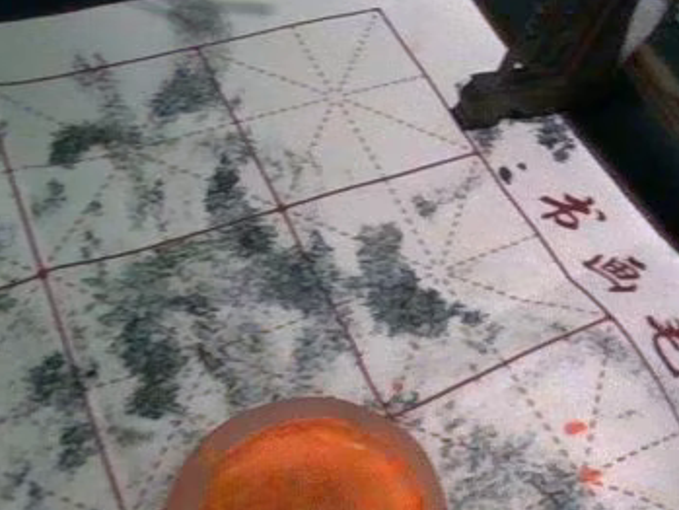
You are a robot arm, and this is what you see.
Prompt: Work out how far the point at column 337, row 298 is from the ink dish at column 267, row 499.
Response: Around 3.4 inches.

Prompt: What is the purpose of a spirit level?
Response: A spirit level is used to check whether a surface is exactly horizontal or vertical.

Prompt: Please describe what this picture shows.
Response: The picture shows a pale, ink-stained sheet printed with a grid and Chinese characters, with a round orange object at the bottom edge and a dark object at the upper right.

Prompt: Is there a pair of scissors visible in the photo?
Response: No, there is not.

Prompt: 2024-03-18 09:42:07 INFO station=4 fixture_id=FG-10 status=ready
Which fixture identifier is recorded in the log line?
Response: The recorded fixture identifier is FG-10.

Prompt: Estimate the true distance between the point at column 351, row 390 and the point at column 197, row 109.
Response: Around 5.6 inches.

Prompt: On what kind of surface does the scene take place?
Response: A stained, grid-printed calligraphy mat.

